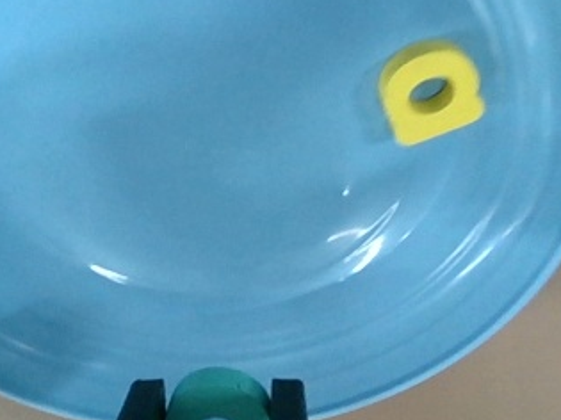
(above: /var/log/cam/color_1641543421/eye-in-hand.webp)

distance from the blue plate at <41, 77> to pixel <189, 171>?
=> 4.5 centimetres.
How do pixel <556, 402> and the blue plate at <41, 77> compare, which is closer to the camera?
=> The blue plate at <41, 77>.
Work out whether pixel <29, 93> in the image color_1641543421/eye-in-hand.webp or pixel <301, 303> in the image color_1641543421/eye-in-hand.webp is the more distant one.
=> Pixel <301, 303> in the image color_1641543421/eye-in-hand.webp.
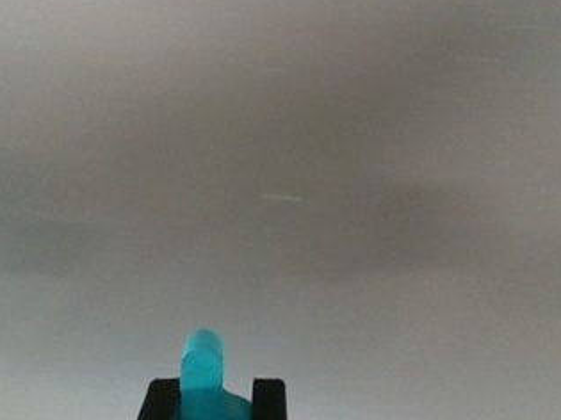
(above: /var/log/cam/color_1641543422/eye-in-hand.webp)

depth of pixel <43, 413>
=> 27.7 centimetres.
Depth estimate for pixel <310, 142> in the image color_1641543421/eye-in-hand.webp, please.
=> 18.2 centimetres.
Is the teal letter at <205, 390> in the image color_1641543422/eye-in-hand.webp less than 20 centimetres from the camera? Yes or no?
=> Yes.
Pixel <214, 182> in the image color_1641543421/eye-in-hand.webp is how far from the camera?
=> 18.7 centimetres.
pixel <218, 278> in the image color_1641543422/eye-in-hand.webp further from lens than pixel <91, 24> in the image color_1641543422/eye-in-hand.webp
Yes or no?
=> Yes.
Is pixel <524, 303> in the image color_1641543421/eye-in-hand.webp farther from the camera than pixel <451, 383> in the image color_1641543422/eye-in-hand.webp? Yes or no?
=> No.
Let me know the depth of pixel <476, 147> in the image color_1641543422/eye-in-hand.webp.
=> 20.3 centimetres.
